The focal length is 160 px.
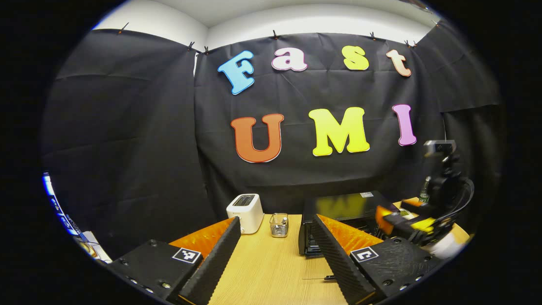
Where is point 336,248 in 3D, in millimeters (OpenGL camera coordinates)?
(42, -72, -78)

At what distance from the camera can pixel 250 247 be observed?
51.5 centimetres

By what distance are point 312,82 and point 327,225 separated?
0.924m

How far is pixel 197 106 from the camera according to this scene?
0.867 m

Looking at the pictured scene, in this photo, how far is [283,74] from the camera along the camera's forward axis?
0.857 metres

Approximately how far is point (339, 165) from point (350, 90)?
1.694 ft

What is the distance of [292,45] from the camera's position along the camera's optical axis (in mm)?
845

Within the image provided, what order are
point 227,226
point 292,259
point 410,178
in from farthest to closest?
point 410,178 → point 292,259 → point 227,226

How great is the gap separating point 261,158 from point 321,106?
0.478m

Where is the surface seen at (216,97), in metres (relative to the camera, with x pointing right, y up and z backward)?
(-0.352, 0.398, -0.910)

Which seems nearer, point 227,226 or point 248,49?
point 227,226

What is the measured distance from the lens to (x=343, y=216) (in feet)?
1.339

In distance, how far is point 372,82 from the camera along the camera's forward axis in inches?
29.53

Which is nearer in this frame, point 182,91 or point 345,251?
point 345,251

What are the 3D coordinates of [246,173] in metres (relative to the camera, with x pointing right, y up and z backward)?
(-0.141, -0.136, -0.873)

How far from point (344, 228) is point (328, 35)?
4.282ft

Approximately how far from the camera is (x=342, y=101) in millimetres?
802

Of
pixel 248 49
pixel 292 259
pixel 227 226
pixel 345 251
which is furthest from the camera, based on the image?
pixel 248 49

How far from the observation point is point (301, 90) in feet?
2.770

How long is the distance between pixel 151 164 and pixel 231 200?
54.2cm

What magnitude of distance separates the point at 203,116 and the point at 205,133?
118mm

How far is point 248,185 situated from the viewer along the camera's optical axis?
2.865ft

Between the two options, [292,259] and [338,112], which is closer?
[292,259]
